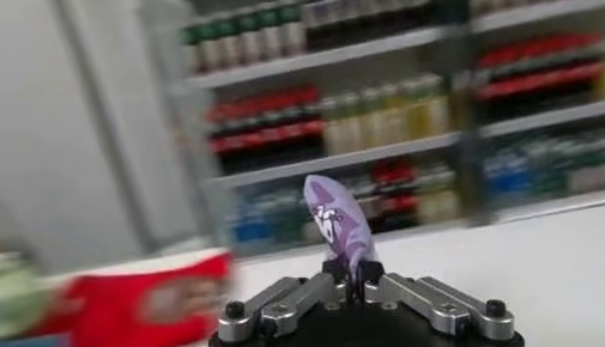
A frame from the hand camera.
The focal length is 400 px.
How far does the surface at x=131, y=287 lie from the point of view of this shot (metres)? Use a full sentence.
The surface at x=131, y=287 sits 0.65 metres from the camera.
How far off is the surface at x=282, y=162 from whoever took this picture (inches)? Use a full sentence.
The surface at x=282, y=162 sits 56 inches from the camera.
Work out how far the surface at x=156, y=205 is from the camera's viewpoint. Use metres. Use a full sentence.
From where the picture was taken, the surface at x=156, y=205 is about 2.25 metres away.
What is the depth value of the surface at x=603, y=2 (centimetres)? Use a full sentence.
In this image, the depth of the surface at x=603, y=2 is roughly 121 centimetres.
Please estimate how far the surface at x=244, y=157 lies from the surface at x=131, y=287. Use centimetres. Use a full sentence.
The vector from the surface at x=244, y=157 to the surface at x=131, y=287 has a length of 85 centimetres.
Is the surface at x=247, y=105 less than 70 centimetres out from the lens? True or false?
false
